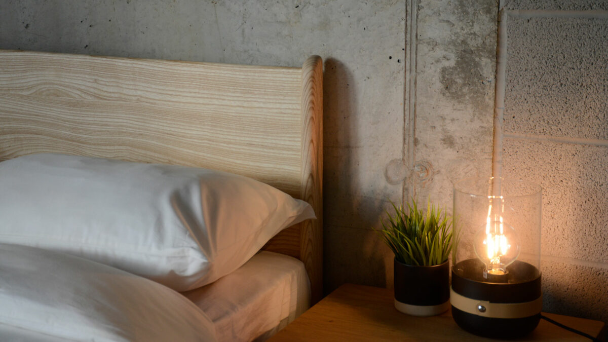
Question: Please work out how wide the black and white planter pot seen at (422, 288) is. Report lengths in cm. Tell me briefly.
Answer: I'd say 9 cm.

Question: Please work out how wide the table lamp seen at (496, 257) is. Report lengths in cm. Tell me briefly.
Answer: I'd say 14 cm.

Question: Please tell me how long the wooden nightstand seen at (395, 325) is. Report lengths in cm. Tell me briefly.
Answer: Estimated 51 cm.

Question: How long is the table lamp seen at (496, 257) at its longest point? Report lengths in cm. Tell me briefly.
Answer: 25 cm, roughly.

